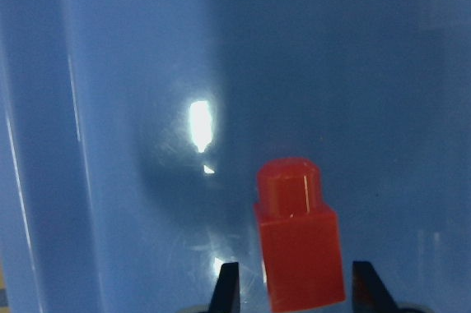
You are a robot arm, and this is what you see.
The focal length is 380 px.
From this vantage point, how far off is the blue tray at (123, 71) (inches)? Answer in a sentence.
=> Relative to the camera, the blue tray at (123, 71) sits at a depth of 6.8 in.
To grab the blue tray at (123, 71), do I steer left or right? Answer in a sentence.
=> To reach the blue tray at (123, 71), the hand has to go left.
How far off is the red block at (299, 245) from the fingertips in each gripper direction (inches)? Answer in a sentence.
=> Expressed in the hand's own frame, the displacement to the red block at (299, 245) is 0.1 in to the right, 0.7 in up and 0.0 in back.
